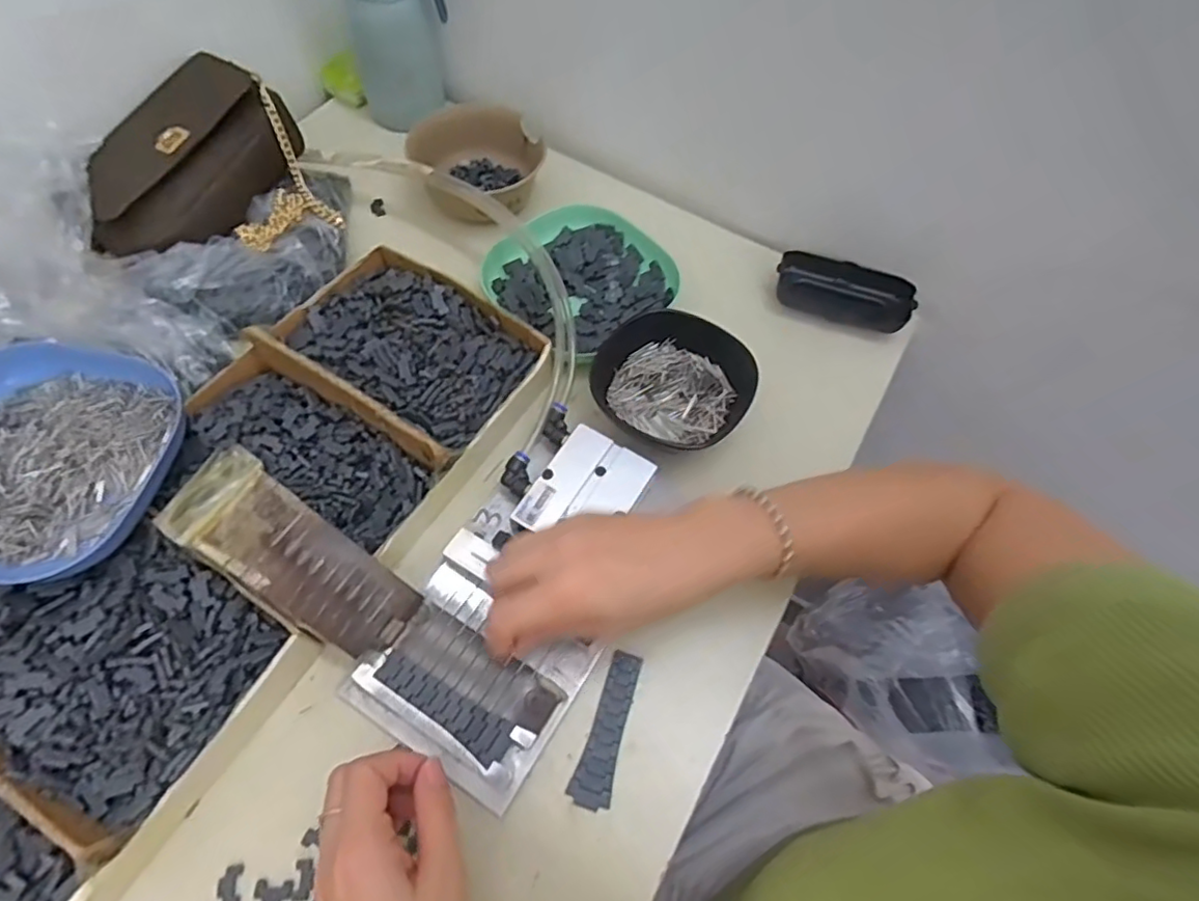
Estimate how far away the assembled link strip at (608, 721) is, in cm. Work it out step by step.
Edge pixels: (637, 656), (584, 809)
Real span ≈ 9.5 cm
Span in the image = √((637 − 584)² + (809 − 656)²) = 162 px
Focal length ≈ 630 px
Depth = focal length × real span ÷ span in the image = 630 × 9.5 ÷ 162 = 36.9 cm
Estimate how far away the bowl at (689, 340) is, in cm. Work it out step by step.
Edge pixels: (588, 379), (758, 379)
Real span ≈ 12.2 cm
Span in the image = 758 − 588 = 170 px
Depth = focal length × real span ÷ span in the image = 630 × 12.2 ÷ 170 = 45.2 cm
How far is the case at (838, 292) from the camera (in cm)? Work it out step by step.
Edge pixels: (778, 277), (916, 307)
Real span ≈ 11.8 cm
Span in the image = √((916 − 778)² + (307 − 277)²) = 141 px
Depth = focal length × real span ÷ span in the image = 630 × 11.8 ÷ 141 = 52.7 cm
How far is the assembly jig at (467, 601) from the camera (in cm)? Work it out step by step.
Edge pixels: (636, 453), (417, 751)
Real span ≈ 22.7 cm
Span in the image = √((636 − 417)² + (751 − 453)²) = 370 px
Depth = focal length × real span ÷ span in the image = 630 × 22.7 ÷ 370 = 38.7 cm
